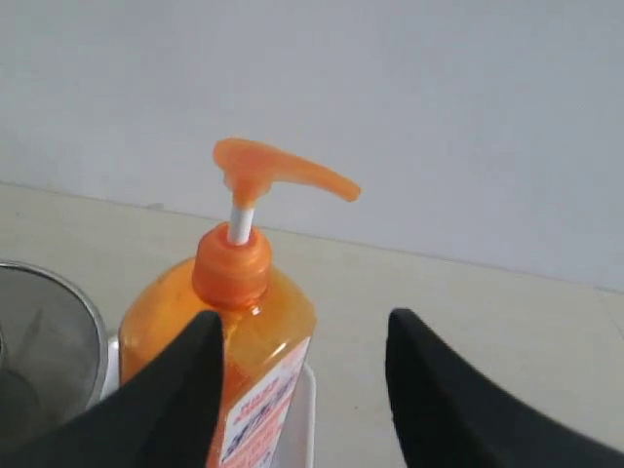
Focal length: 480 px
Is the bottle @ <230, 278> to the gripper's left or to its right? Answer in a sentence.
With respect to the fingers, the bottle @ <230, 278> is located on the left.
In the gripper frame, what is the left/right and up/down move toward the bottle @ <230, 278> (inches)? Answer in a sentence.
The in-plane displacement from the gripper axis to the bottle @ <230, 278> amounts to 1.3 in left and 1.2 in down.
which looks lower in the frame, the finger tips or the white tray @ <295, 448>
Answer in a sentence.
In the frame, the white tray @ <295, 448> appears lower than the finger tips.
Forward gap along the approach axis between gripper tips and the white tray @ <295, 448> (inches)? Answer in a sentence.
The along-axis distance from the fingertips to the white tray @ <295, 448> works out to 8.2 in.
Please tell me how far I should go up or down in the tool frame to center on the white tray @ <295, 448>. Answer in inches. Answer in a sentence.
The TCP, moving up or down in gripper coordinates to center on the white tray @ <295, 448>, needs to go 9.9 in down.
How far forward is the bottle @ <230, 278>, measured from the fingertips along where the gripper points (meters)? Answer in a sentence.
The axial distance from the jaws to the bottle @ <230, 278> is 0.091 m.
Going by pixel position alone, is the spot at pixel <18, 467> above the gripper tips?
No.
